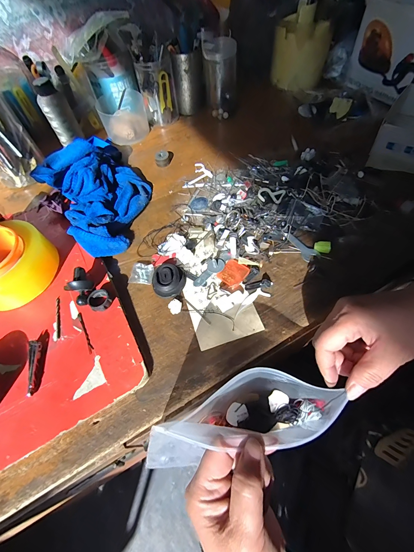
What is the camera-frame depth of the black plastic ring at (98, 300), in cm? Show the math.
Edges: (87, 300), (112, 300)
True span across the view ≈ 3.3 cm
Span in the image = 112 - 87 = 25 px
Focal length ≈ 250 px
Depth = focal length × true span / span in the image = 250 × 3.3 / 25 = 33.0 cm
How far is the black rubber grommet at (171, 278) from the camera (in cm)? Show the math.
Edges: (169, 262), (169, 298)
True span across the view ≈ 4.9 cm
Span in the image = 298 - 262 = 36 px
Depth = focal length × true span / span in the image = 250 × 4.9 / 36 = 34.0 cm
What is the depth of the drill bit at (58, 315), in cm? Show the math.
Edges: (57, 298), (59, 339)
True span across the view ≈ 5.4 cm
Span in the image = √((59 - 57)² + (339 - 298)²) = 41 px
Depth = focal length × true span / span in the image = 250 × 5.4 / 41 = 32.9 cm
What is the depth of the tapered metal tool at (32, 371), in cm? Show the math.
Edges: (35, 340), (33, 394)
True span across the view ≈ 6.4 cm
Span in the image = √((35 - 33)² + (394 - 340)²) = 54 px
Depth = focal length × true span / span in the image = 250 × 6.4 / 54 = 29.6 cm
